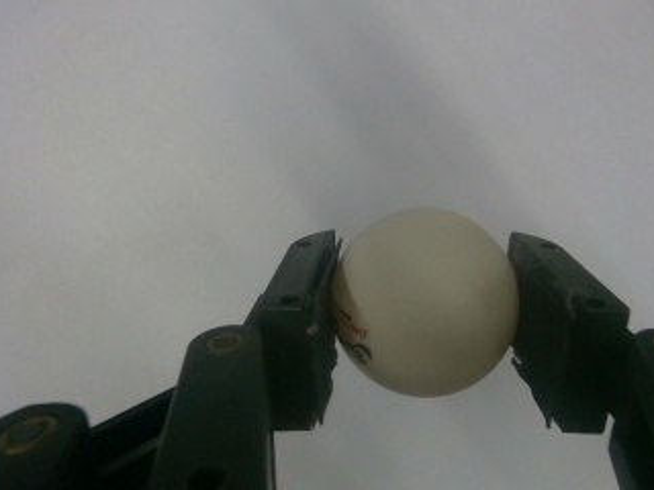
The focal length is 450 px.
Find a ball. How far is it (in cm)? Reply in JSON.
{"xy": [422, 301], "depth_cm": 8.2}
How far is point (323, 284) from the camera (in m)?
0.086
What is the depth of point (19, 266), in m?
0.197
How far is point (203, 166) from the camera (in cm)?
21.5
